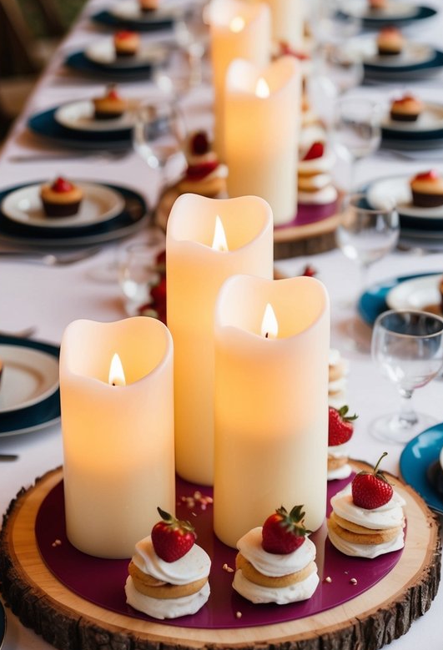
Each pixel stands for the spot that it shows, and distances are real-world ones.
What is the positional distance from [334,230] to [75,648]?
1.15 m

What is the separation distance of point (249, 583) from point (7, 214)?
48.9 inches

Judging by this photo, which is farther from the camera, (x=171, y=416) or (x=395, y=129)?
(x=395, y=129)

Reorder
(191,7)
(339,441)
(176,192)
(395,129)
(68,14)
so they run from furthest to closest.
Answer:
(68,14), (191,7), (395,129), (176,192), (339,441)

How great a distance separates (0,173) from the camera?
256cm

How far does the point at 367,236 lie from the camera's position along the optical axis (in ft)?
6.22

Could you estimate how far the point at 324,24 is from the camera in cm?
348

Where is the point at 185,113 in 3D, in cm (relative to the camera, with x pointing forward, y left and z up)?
(296, 9, 51)

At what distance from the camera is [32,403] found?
1.61 m

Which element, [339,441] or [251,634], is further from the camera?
[339,441]

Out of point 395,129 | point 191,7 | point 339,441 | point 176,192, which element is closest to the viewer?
point 339,441

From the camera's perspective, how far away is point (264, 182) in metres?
2.07

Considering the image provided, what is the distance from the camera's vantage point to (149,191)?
2.49m

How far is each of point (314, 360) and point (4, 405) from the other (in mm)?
595

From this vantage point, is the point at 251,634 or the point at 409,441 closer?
the point at 251,634

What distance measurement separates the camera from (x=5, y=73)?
184 inches

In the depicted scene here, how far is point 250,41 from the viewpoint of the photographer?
2.33 m

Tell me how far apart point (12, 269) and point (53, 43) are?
2800 millimetres

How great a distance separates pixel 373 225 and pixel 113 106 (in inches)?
43.2

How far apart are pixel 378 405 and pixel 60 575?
596 millimetres

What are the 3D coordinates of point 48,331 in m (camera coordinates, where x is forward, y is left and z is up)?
(1.90, 0.27, -0.01)

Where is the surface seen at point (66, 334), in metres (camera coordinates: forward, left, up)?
(1.20, 0.15, -0.01)

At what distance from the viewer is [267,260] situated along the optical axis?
1340mm
